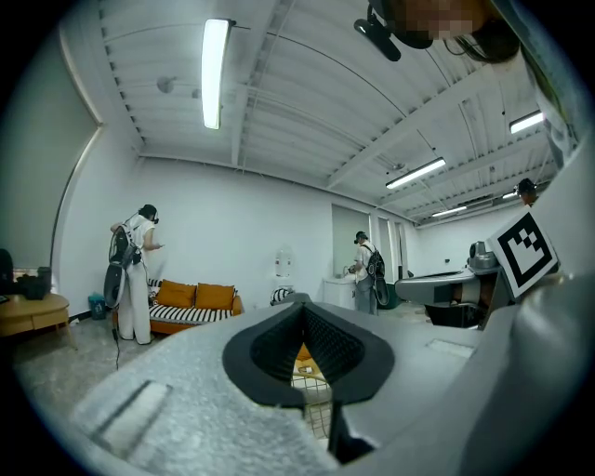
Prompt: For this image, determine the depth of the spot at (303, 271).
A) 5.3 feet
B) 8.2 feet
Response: B

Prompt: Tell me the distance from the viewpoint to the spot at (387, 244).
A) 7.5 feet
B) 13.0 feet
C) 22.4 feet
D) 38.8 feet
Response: B

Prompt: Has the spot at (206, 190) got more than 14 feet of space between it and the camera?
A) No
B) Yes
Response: A

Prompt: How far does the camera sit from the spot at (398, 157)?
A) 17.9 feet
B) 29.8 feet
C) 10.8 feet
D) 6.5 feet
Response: D

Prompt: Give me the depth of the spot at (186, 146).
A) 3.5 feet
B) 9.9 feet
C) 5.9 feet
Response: C

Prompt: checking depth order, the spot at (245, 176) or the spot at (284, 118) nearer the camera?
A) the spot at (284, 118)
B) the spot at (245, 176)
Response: A

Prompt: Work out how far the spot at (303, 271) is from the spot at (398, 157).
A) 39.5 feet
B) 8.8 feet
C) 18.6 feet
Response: B

